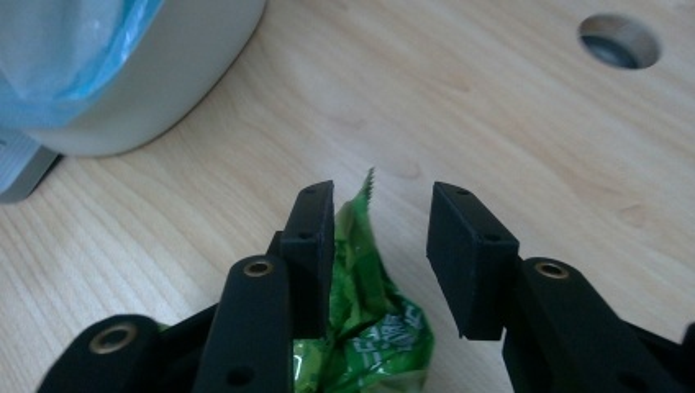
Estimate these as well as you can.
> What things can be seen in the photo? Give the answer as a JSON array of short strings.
["black gripper jaws", "green packet", "pale container with a blue plastic liner", "grey object", "wooden surface with a round hole"]
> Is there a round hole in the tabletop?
Yes, there is a round hole in the tabletop.
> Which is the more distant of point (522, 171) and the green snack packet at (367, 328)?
Point (522, 171)
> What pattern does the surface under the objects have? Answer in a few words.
Light wood grain
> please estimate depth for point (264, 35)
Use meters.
0.224 meters
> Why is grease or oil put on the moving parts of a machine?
It reduces friction and wear between the parts as they move.
